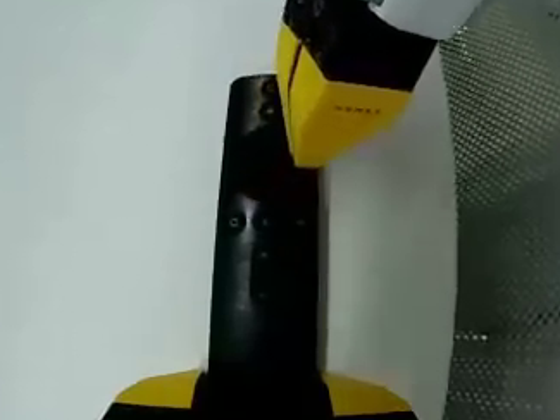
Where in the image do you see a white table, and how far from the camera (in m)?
(x=6, y=198), 0.141 metres
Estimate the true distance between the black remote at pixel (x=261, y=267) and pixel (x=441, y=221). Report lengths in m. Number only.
0.084
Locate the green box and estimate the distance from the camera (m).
not in frame
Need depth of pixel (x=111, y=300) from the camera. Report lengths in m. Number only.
0.133
